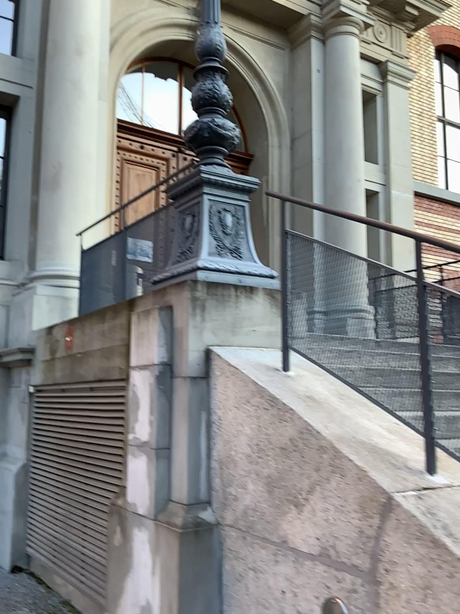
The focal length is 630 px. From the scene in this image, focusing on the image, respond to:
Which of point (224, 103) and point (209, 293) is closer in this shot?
point (209, 293)

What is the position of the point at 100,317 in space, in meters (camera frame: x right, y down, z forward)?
(-0.91, 0.07, 4.42)

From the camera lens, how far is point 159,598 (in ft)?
10.9

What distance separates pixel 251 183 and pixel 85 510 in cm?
263

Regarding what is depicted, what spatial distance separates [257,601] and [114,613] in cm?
116

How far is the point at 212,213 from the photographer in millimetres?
3994

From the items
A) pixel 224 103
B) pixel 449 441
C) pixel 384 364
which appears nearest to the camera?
pixel 449 441

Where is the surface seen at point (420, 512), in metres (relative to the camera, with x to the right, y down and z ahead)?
(0.67, 0.72, 2.23)

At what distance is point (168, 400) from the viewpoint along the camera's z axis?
356 centimetres

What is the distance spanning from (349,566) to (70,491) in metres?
2.93

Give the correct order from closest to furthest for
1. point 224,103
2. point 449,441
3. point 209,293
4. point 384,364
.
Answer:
1. point 449,441
2. point 384,364
3. point 209,293
4. point 224,103

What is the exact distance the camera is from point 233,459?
328 cm

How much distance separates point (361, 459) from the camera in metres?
2.58

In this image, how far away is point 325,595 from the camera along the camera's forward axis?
104 inches

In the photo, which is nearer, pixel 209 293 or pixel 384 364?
pixel 384 364

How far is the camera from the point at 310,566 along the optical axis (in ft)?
8.96

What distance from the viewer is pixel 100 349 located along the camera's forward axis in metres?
4.41

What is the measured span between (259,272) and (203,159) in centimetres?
86

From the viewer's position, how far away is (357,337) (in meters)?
3.01

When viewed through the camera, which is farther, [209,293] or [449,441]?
[209,293]

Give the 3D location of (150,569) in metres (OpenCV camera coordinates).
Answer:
(-0.43, 1.40, 3.38)

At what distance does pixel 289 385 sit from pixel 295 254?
28.6 inches

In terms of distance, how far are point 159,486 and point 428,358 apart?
1.70 m
